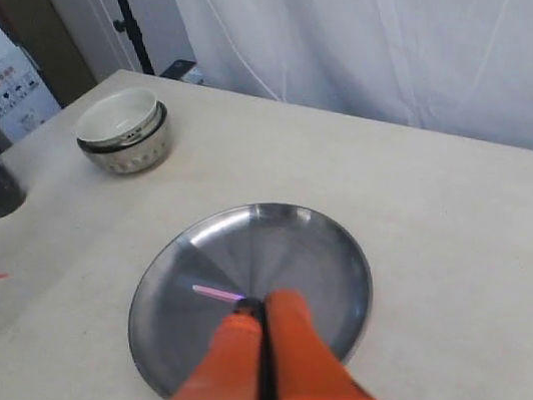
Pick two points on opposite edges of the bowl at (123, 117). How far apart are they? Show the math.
Physical size ≈ 12.5 cm
Edges: (75, 133), (158, 106)
Size in the image = √((158 - 75)² + (133 - 106)²) = 87 px
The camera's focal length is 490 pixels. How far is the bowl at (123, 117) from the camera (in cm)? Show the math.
Distance from the camera = focal length · physical size / size in the image = 490 · 12.5 / 87 = 70.4 cm
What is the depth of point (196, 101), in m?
0.864
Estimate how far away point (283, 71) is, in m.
0.877
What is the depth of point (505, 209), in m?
0.547
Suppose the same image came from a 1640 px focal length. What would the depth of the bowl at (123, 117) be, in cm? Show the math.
Distance from the camera = focal length · physical size / size in the image = 1640 · 12.5 / 87 = 235.6 cm
